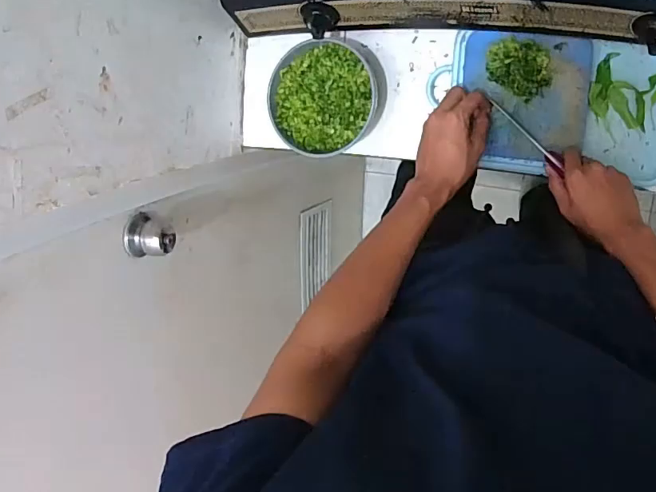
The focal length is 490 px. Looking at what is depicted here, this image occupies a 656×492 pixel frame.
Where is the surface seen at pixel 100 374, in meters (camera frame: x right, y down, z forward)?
(-0.401, 0.206, 0.755)

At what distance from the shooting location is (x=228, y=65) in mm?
734

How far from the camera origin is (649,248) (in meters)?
0.43

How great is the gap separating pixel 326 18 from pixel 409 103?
0.563 ft

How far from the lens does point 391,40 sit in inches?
26.13

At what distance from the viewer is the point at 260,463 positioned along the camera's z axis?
294 millimetres

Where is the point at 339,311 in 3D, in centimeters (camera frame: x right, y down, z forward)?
(0.9, 5.8, 43.8)

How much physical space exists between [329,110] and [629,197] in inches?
15.98

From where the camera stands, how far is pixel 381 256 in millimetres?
480

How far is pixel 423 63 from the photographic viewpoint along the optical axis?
0.65 m

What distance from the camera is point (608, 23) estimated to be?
47.2cm

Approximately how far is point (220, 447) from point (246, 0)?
21.96 inches

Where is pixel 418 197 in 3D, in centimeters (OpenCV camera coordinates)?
(10.1, -5.4, 54.1)

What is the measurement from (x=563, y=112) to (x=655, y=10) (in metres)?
0.18

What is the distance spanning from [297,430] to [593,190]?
0.40m

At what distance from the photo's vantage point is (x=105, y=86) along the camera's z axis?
52.4 cm

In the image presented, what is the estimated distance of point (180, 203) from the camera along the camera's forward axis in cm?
82.6
